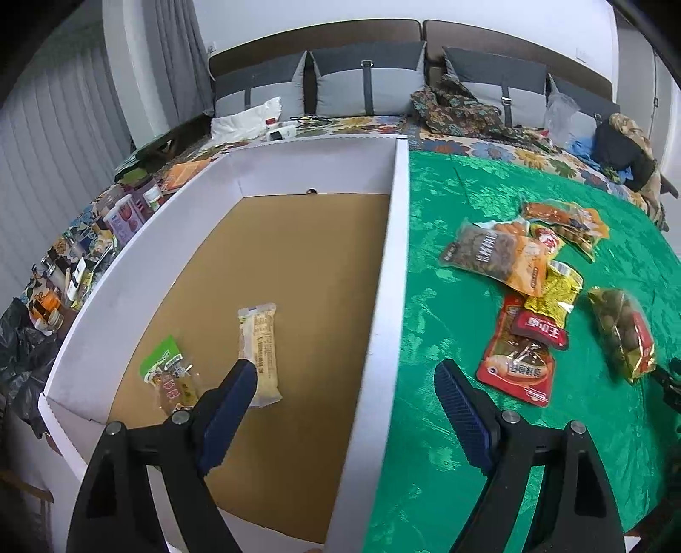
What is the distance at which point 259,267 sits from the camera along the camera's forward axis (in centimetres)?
31.5

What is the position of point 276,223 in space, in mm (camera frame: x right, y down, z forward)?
(-101, -103, 376)

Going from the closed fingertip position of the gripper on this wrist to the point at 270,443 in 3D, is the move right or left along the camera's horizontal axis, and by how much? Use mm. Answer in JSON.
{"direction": "left", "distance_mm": 59}

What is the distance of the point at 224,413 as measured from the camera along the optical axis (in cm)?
7.5

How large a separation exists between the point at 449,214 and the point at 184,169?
3.081ft

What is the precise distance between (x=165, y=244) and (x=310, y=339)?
244 millimetres

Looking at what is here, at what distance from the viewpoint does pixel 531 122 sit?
84.1cm

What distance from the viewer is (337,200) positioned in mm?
401

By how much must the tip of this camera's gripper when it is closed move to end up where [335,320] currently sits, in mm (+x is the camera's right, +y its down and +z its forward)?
(-8, -8, 122)

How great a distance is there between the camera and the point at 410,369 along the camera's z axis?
221 mm

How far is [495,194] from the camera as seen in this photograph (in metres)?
0.39

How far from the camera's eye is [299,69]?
99.4 centimetres

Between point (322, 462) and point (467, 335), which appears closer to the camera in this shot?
point (322, 462)

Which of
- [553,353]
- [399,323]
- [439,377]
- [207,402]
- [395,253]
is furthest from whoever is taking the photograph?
[553,353]

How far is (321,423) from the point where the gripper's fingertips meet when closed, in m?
0.10

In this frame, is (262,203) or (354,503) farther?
(262,203)

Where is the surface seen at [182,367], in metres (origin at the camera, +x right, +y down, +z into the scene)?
(-0.169, 0.079, 0.231)

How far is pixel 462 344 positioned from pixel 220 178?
1.405ft

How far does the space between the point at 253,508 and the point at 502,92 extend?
5.084ft

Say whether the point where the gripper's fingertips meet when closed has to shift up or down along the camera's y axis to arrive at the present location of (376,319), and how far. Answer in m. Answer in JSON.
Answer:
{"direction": "up", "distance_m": 0.020}

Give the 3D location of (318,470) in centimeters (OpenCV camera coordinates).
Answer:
(-1.9, 13.5, 16.7)

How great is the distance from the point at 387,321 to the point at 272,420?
0.14 m

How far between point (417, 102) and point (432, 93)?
19.3 cm

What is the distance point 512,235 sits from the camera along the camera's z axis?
0.28 m

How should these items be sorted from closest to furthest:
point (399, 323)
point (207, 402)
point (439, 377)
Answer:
point (207, 402)
point (439, 377)
point (399, 323)

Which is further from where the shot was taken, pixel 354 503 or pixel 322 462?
pixel 322 462

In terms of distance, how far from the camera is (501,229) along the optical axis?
30.6 cm
